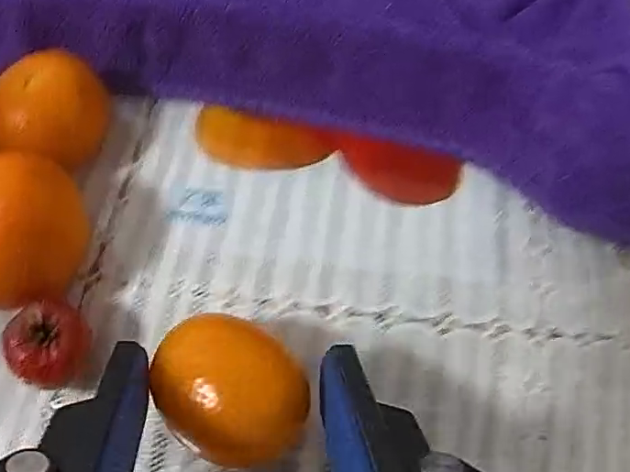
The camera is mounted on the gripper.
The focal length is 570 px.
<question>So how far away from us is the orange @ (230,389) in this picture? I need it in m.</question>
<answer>0.107 m</answer>
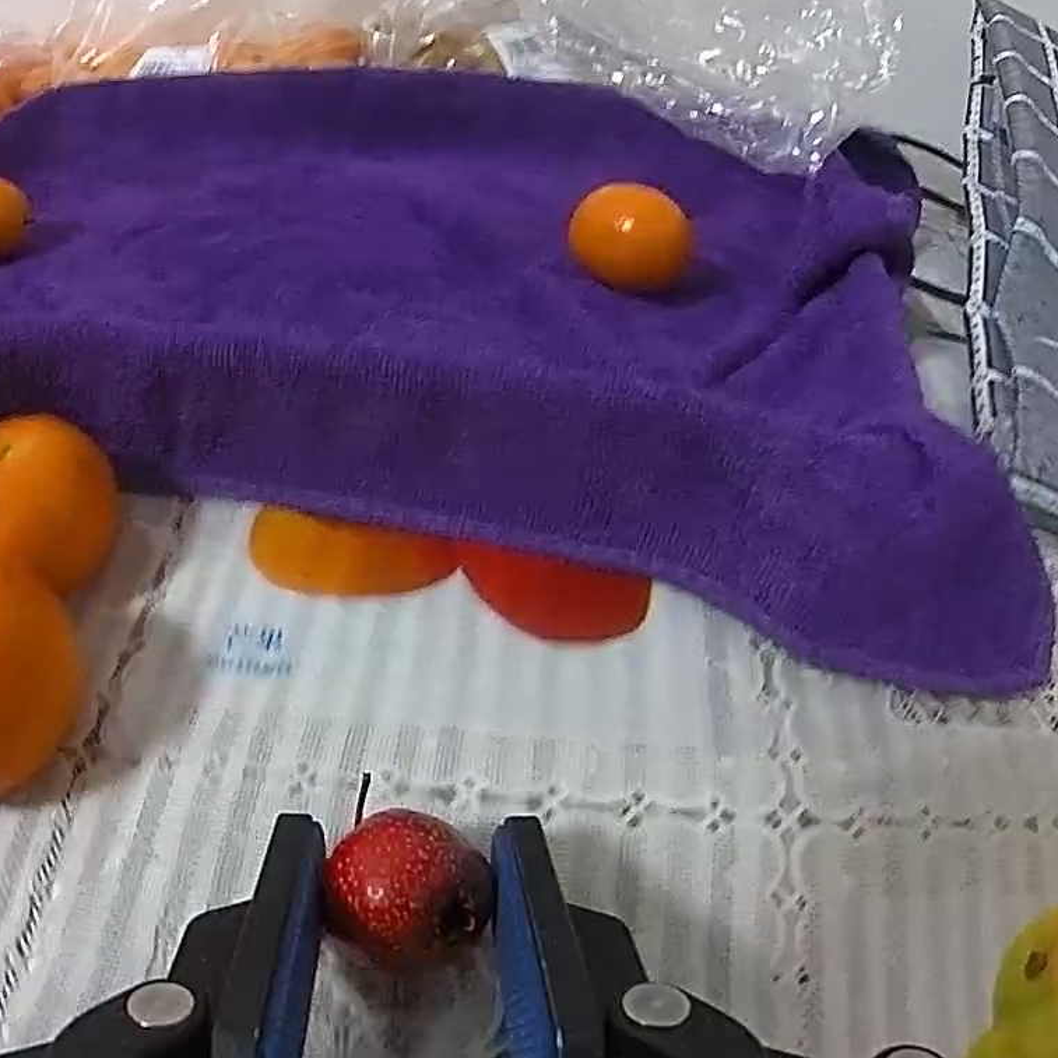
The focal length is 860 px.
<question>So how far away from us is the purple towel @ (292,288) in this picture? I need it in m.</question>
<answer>0.234 m</answer>
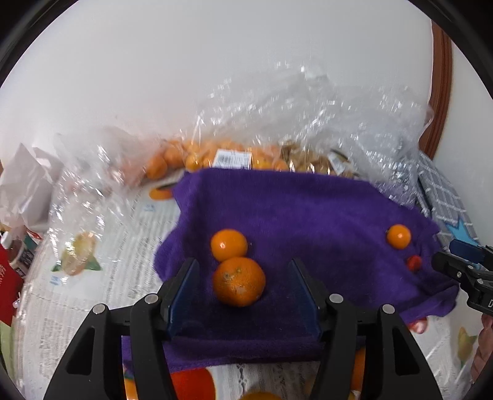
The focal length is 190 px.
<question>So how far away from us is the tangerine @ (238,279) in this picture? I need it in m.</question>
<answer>0.134 m</answer>
